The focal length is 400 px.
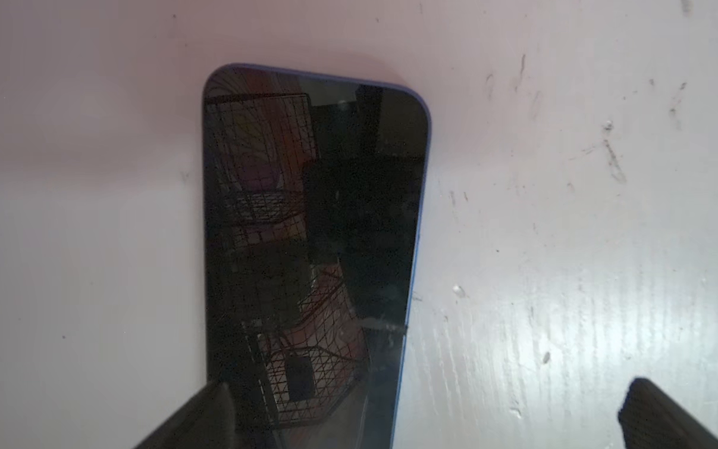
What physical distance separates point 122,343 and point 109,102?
0.083 meters

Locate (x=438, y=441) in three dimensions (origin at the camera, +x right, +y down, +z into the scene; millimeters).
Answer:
(35, 84, 173)

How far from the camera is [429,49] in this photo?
0.124 metres

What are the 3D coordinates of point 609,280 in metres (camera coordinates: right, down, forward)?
(0.097, 0.020, 0.143)

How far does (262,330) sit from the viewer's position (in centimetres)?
15.2

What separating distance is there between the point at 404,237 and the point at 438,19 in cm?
6.9

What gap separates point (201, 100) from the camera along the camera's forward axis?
0.419ft

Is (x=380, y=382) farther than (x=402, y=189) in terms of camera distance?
Yes

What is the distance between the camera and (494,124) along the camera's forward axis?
0.130 m

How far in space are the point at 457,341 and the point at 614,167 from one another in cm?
8.5

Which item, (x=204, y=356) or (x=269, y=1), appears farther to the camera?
(x=204, y=356)

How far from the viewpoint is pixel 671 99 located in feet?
0.393

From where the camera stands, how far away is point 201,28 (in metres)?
0.130

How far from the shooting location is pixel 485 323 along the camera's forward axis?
0.154 m

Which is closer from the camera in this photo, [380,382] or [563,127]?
[563,127]

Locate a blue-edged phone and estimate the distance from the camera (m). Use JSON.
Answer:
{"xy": [312, 262], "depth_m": 0.142}

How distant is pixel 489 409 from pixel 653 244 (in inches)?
3.54

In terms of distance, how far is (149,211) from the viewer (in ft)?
0.497
